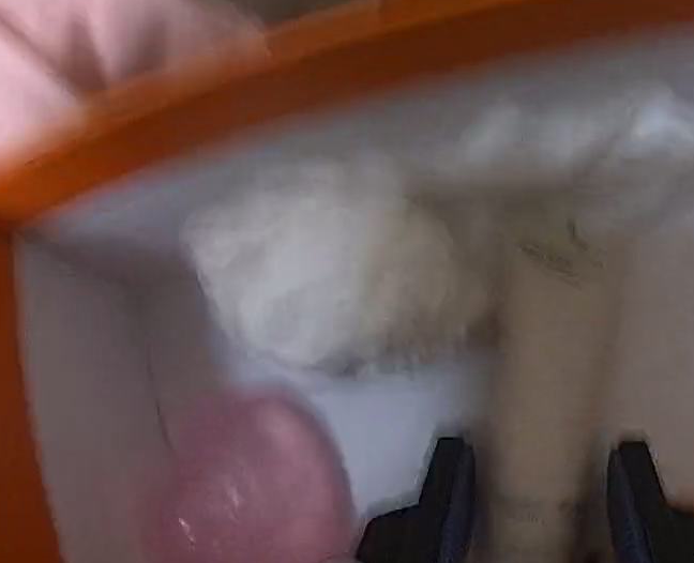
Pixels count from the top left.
(1) I want to know how far pixel (437,480) is from pixel (498,384). Answer in inches. Return JSON.
Solution: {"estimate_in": 1}
(2) How far would I have to move to get from pixel (386,349) to pixel (178,460) in a straight line? Answer in inches. Return JSON.
Solution: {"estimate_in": 2}
(3) Give me the depth of pixel (386,349). Answer in inches. Return JSON.
Solution: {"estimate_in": 5}
(4) Where along the depth axis is pixel (556,512), counting from the camera? Answer in inches. Return JSON.
Solution: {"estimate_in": 4}
(5) Tell me the distance from the camera to pixel (437,480). Answer in inches. Return JSON.
Solution: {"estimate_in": 4}
